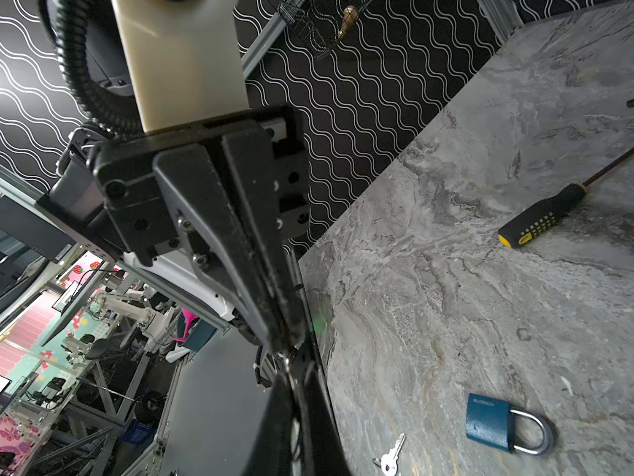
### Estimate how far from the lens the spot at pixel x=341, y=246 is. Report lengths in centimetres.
About 65.1 cm.

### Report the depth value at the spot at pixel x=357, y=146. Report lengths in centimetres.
About 73.6 cm.

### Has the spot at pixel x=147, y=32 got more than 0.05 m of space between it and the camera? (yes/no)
Yes.

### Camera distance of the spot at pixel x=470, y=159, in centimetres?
About 51.0 cm.

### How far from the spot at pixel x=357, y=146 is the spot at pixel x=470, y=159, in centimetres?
About 29.5 cm.

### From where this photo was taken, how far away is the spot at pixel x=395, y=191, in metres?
About 0.618 m.

